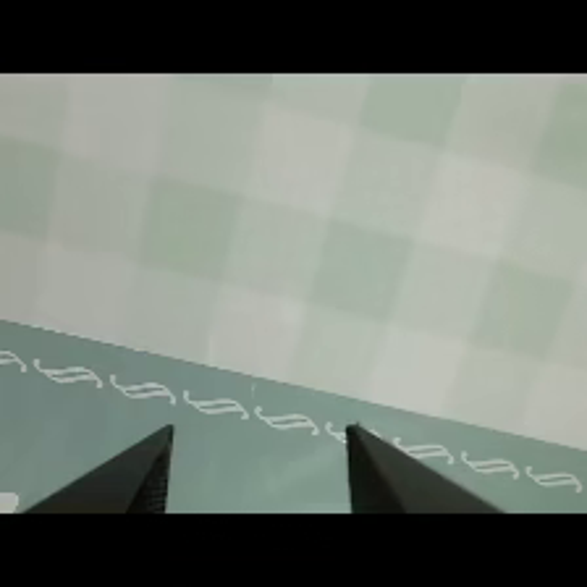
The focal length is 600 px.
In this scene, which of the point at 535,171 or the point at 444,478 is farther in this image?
the point at 535,171

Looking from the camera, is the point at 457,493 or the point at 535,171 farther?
the point at 535,171

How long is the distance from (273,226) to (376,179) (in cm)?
4.8

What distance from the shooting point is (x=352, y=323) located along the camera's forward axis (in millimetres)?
276

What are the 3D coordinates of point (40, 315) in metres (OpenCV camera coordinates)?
(-0.096, -0.005, 0.268)

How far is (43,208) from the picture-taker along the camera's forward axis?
0.839 feet

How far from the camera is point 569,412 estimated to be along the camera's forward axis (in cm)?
29.4

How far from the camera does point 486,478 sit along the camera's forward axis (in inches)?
11.85

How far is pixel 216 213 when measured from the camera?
0.26 meters

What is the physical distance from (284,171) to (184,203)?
0.147 feet

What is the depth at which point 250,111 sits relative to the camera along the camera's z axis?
0.819 feet

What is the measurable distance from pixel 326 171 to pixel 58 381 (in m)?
0.15

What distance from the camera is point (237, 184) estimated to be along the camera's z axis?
257 mm

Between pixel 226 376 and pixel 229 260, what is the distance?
54mm

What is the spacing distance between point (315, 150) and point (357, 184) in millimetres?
23

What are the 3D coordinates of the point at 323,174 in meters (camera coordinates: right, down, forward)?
(0.030, -0.066, 0.258)

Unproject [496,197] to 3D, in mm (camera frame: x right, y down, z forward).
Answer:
(106, -57, 265)

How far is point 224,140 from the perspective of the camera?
0.25m

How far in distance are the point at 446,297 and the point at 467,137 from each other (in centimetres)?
7.0

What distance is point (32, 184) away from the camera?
0.829 feet

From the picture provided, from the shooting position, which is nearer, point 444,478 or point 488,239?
point 444,478
